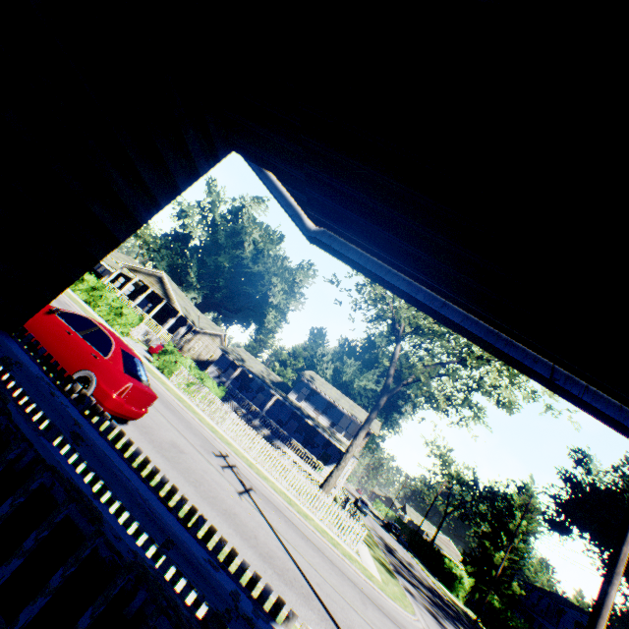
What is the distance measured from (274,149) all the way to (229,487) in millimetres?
11330

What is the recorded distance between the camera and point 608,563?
6.04 m

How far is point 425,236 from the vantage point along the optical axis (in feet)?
7.59

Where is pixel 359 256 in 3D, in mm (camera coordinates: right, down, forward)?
(420, -550, 2957)

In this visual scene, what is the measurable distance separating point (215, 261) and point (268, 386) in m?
44.1

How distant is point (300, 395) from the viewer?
37.8 meters

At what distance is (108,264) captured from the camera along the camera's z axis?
37031 millimetres

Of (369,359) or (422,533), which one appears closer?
(369,359)

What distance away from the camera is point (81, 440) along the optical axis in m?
1.91

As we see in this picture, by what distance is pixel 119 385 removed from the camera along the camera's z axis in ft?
25.3

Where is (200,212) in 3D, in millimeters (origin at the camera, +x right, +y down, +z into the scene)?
(-24972, -22378, 69188)

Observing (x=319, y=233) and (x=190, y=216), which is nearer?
(x=319, y=233)

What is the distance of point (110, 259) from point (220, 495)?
4206cm

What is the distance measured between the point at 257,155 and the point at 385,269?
5.20 ft

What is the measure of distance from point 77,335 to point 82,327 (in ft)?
0.99

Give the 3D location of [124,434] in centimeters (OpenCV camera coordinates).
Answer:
(-279, 177, 462)

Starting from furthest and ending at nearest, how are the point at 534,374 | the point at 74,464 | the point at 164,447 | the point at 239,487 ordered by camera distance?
1. the point at 239,487
2. the point at 164,447
3. the point at 74,464
4. the point at 534,374

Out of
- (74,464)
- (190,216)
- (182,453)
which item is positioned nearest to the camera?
(74,464)

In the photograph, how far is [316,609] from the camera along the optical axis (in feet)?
25.2

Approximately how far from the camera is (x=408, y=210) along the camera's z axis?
2.23 metres

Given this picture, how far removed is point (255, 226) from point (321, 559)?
6622 centimetres

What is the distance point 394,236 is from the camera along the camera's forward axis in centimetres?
253

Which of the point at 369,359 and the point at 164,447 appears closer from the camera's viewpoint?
the point at 164,447
